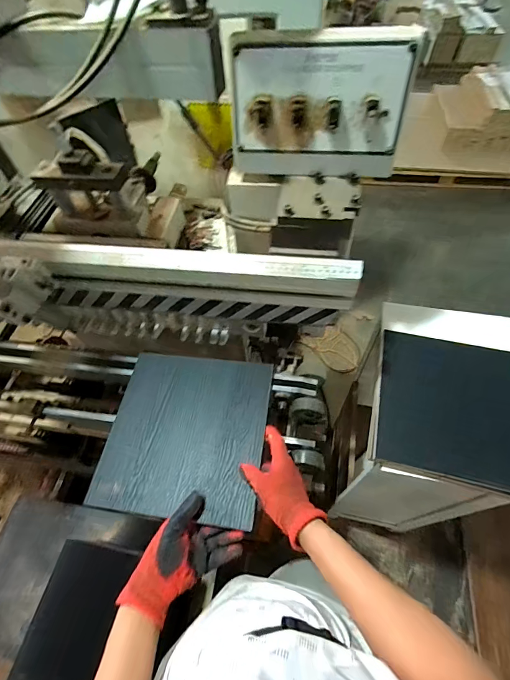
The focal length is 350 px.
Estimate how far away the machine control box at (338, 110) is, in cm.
46.8
